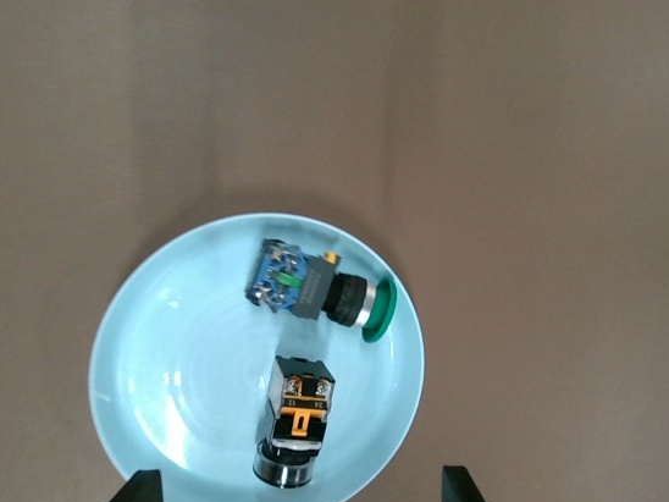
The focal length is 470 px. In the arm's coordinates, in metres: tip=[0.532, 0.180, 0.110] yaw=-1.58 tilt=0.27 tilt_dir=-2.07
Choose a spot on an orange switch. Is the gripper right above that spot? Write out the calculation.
Orange switch: pixel (303, 414)
Where the gripper would land: (272, 375)
Gap right in the picture ~ 0.013 m
Gap up in the picture ~ -0.018 m
Picture right, in the arm's axes = (cos(yaw), sin(yaw)) = (cos(-1.58), sin(-1.58)) = (-0.009, -1.000)
Picture up, in the arm's axes = (-sin(yaw), cos(yaw)) = (1.000, -0.009)
Move = gap right * picture right + gap up * picture up = 0.013 * (-0.009, -1.000) + (-0.018) * (1.000, -0.009) = (-0.018, -0.013) m
Goal = tip + move = (0.532, 0.180) + (-0.018, -0.013) = (0.514, 0.167) m
Length of the move = sqrt((-0.018)**2 + (-0.013)**2) = 0.022 m
Lined up (within 0.02 m)? 0.022 >= 0.02, so no
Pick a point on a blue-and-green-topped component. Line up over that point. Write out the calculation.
Blue-and-green-topped component: pixel (294, 285)
Where the gripper would land: (272, 375)
Gap right in the picture ~ 0.014 m
Gap up in the picture ~ 0.050 m
Picture right, in the arm's axes = (cos(yaw), sin(yaw)) = (cos(-1.58), sin(-1.58)) = (-0.009, -1.000)
Picture up, in the arm's axes = (-sin(yaw), cos(yaw)) = (1.000, -0.009)
Move = gap right * picture right + gap up * picture up = 0.014 * (-0.009, -1.000) + 0.050 * (1.000, -0.009) = (0.050, -0.014) m
Goal = tip + move = (0.532, 0.180) + (0.050, -0.014) = (0.582, 0.166) m
Length of the move = sqrt(0.050**2 + (-0.014)**2) = 0.052 m
Lined up already (within 0.02 m)? 0.052 >= 0.02, so no
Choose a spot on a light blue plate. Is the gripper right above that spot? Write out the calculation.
Light blue plate: pixel (173, 391)
Where the gripper would land: (272, 375)
Gap right in the picture ~ -0.055 m
Gap up in the picture ~ -0.011 m
Picture right, in the arm's axes = (cos(yaw), sin(yaw)) = (cos(-1.58), sin(-1.58)) = (-0.009, -1.000)
Picture up, in the arm's axes = (-sin(yaw), cos(yaw)) = (1.000, -0.009)
Move = gap right * picture right + gap up * picture up = -0.055 * (-0.009, -1.000) + (-0.011) * (1.000, -0.009) = (-0.011, 0.055) m
Goal = tip + move = (0.532, 0.180) + (-0.011, 0.055) = (0.521, 0.235) m
Length of the move = sqrt((-0.011)**2 + 0.055**2) = 0.056 m
Lined up (within 0.02 m)? 0.056 >= 0.02, so no
